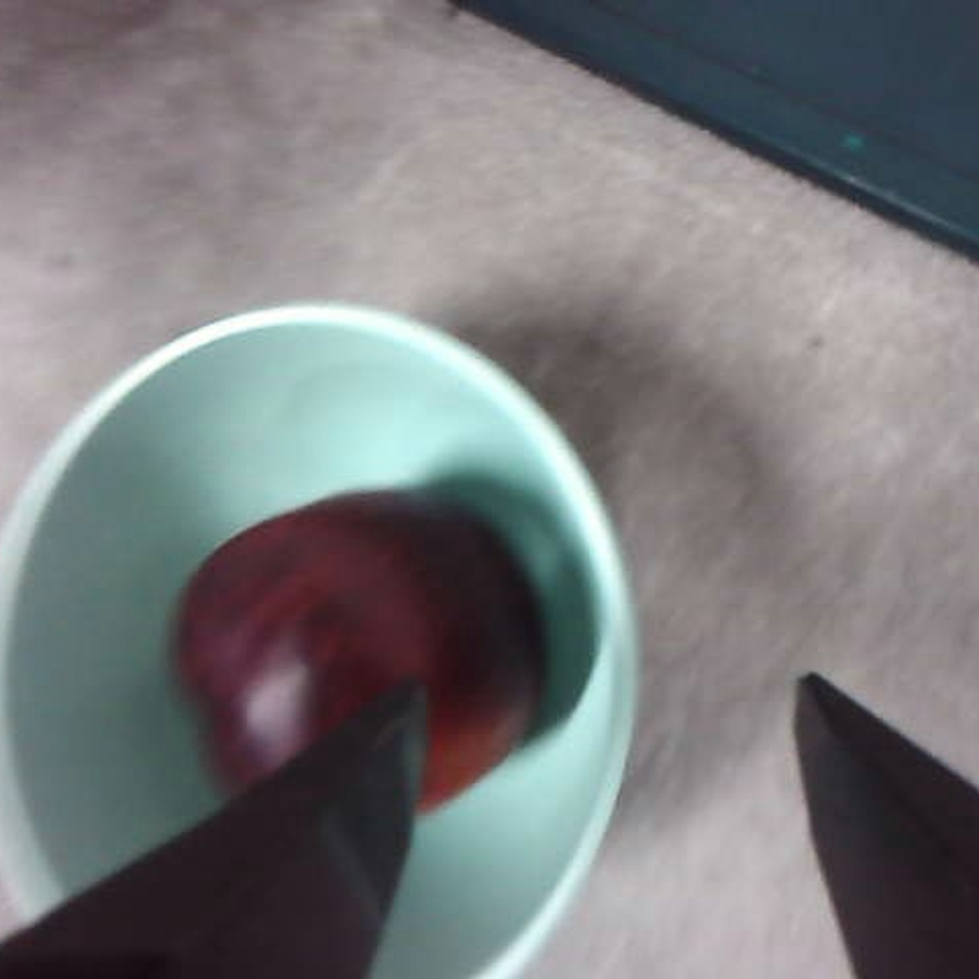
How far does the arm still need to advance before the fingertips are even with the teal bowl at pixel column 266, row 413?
Still 2.3 inches.
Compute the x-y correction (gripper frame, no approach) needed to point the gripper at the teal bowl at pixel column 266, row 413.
Move the gripper 2.5 inches left and 0.9 inches up.
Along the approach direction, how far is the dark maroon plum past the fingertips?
Roughly 1.1 inches.
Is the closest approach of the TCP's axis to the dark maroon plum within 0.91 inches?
No
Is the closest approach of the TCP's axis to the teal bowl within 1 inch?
No
